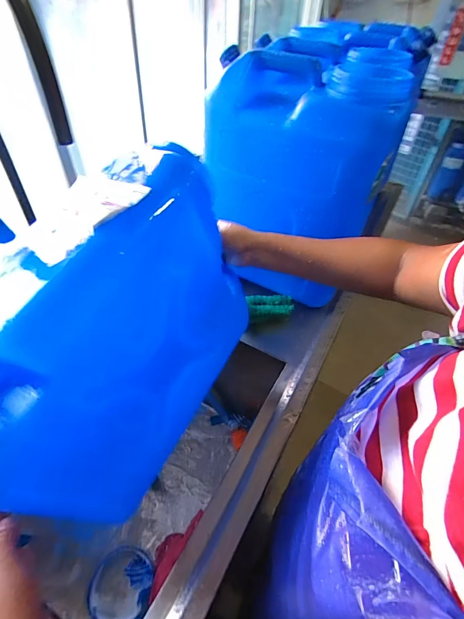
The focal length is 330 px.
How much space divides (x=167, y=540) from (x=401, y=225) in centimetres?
263.4

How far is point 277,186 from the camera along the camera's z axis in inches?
22.28

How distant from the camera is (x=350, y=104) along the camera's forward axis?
1.488ft

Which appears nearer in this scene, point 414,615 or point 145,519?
point 414,615

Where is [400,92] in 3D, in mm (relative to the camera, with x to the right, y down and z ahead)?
(231, -299, 450)

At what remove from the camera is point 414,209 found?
2.48 metres

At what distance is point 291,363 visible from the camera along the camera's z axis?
61.1 cm

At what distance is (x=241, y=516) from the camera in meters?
0.44

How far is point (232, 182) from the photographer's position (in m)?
0.60

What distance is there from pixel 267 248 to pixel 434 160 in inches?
91.36

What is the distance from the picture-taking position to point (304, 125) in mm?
485

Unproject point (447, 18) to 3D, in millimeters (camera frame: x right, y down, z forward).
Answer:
(948, -1279, 1437)

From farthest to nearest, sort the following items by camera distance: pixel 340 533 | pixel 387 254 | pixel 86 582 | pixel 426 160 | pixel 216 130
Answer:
pixel 426 160, pixel 86 582, pixel 216 130, pixel 387 254, pixel 340 533

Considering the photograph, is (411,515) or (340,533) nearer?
(411,515)

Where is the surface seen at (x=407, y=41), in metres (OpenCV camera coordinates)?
(0.376, -0.573, 0.700)

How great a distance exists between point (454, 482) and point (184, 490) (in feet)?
2.40

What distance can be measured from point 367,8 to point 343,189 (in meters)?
1.57

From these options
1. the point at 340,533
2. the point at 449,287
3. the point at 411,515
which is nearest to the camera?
the point at 411,515

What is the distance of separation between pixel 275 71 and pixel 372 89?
6.74 inches

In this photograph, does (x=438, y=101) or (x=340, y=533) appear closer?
(x=340, y=533)

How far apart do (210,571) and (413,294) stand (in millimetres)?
424

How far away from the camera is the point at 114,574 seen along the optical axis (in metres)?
0.66

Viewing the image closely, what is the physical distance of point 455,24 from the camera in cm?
135.4
